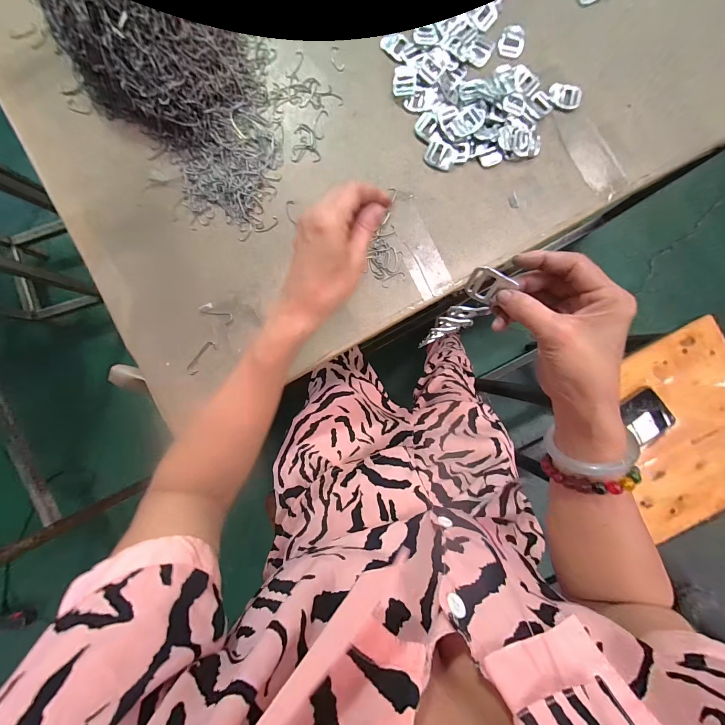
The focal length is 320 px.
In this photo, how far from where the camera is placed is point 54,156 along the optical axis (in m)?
0.423

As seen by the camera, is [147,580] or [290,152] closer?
[147,580]

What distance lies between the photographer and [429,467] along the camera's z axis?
1.296ft

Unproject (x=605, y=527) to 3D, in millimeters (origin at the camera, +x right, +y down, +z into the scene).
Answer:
(197, 134, 258)

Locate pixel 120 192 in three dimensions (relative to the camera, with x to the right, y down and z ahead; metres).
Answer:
(-0.319, -0.224, 0.420)

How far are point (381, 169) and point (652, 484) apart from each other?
26.99 inches

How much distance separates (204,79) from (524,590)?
0.632 meters

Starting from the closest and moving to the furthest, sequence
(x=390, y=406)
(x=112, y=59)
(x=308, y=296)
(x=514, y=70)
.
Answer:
(x=308, y=296) < (x=112, y=59) < (x=514, y=70) < (x=390, y=406)

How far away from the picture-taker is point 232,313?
0.416 meters

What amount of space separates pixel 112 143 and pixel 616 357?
628 mm

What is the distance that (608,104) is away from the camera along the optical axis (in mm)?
409

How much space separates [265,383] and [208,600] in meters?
0.150

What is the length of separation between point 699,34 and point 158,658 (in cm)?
78.6

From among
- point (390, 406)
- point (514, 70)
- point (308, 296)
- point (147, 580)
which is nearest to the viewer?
point (147, 580)

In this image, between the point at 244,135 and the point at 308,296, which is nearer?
the point at 308,296

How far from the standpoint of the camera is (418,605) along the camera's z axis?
21.5cm

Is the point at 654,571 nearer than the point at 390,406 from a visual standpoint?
Yes

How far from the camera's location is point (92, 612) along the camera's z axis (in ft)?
0.521

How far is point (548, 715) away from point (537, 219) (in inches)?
18.00

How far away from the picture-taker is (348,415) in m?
0.526

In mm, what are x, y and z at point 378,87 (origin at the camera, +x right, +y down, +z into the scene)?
(21, -358, 415)

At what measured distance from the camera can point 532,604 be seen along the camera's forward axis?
0.738 feet

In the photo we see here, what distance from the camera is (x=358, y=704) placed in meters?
0.139
